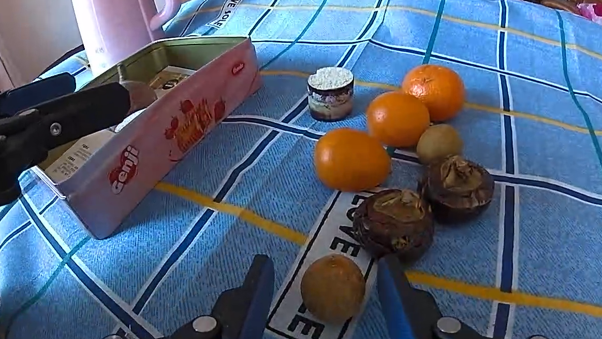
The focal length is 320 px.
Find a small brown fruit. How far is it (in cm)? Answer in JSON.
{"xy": [332, 285], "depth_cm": 11.4}
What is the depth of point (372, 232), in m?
0.13
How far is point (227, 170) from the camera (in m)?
0.19
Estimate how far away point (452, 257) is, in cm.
13.6
